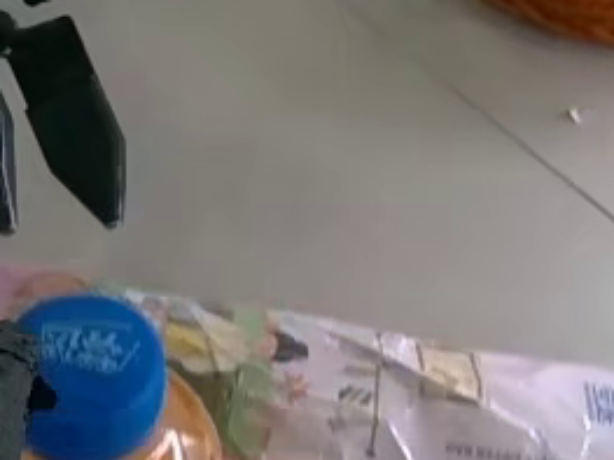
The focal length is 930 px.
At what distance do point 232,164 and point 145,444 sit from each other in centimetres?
24.1

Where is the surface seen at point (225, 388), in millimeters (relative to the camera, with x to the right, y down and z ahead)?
(-25, 49, 279)

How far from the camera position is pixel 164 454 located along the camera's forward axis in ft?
0.616

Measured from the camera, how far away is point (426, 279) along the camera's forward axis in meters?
0.384

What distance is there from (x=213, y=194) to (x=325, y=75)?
0.332ft

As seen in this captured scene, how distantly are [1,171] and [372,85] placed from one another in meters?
0.257

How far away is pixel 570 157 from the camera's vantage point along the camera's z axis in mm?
451

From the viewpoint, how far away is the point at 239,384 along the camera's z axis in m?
0.281

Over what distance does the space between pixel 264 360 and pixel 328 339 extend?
0.022m

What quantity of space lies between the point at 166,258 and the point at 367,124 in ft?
0.423

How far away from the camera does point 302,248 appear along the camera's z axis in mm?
383

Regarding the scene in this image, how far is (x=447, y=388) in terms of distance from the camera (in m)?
0.291

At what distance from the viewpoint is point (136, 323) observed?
172 millimetres

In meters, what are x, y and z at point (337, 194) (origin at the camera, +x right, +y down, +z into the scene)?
(0.013, -0.015, 0.409)

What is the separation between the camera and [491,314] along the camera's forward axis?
37.7 centimetres

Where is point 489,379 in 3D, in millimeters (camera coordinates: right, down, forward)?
(58, 48, 296)

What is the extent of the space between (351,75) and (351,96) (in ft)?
0.049

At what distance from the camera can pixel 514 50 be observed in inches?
19.60
